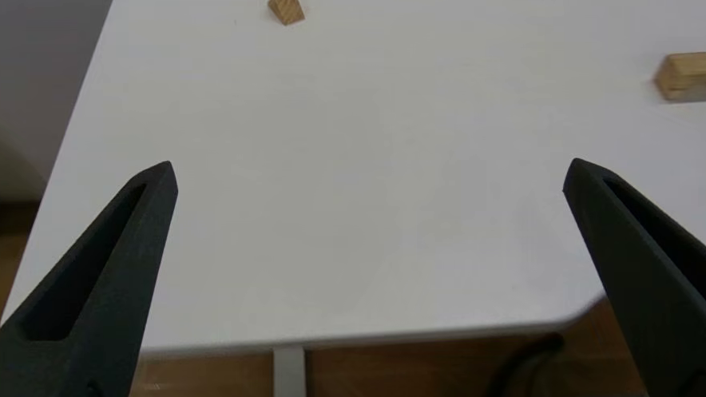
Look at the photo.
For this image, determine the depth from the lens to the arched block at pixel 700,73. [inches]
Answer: 17.5
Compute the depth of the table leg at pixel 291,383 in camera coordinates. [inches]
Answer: 37.1
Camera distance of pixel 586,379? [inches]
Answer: 37.3
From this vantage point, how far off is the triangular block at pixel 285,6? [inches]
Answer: 21.4
